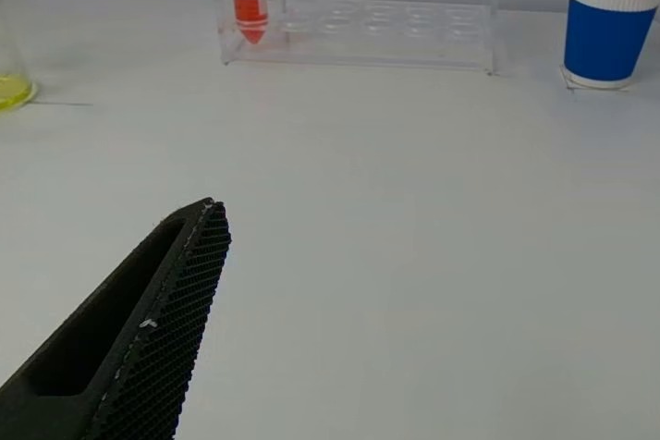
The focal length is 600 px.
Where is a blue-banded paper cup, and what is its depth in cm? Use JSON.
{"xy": [611, 4], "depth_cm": 45.5}
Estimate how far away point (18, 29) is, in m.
0.58
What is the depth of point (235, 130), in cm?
42.9
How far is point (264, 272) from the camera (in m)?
0.32
